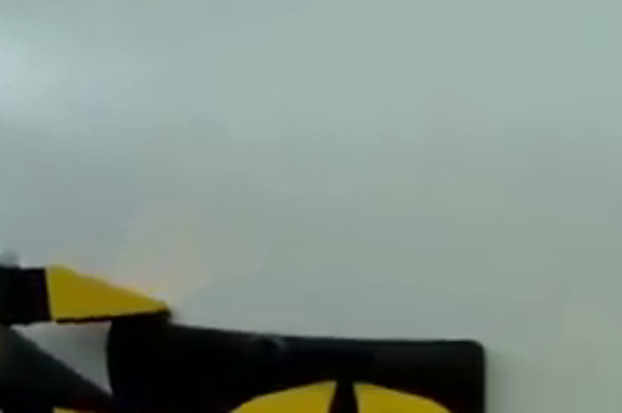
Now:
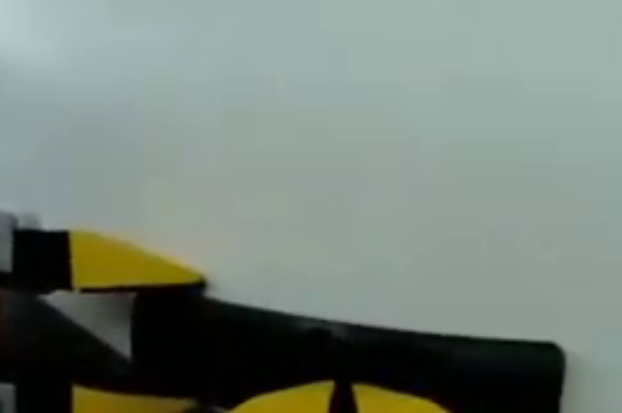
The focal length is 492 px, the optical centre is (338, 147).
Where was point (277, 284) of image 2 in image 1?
[237, 309]
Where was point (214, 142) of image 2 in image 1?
[178, 178]
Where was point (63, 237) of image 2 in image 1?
[40, 274]
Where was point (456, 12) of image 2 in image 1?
[393, 44]
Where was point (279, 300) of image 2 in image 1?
[239, 324]
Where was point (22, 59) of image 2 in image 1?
[3, 103]
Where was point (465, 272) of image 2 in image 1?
[408, 290]
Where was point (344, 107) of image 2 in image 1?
[293, 140]
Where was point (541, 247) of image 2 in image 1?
[480, 262]
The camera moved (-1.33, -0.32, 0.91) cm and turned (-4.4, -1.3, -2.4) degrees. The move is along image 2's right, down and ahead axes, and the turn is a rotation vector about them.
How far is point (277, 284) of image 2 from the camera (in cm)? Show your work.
Match in image 1: (237, 309)
Lens distortion: too large to triangulate
Depth ~ 16.0 cm
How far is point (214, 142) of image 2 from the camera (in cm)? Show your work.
Match in image 1: (178, 178)
Lens distortion: too large to triangulate
Depth ~ 18.7 cm
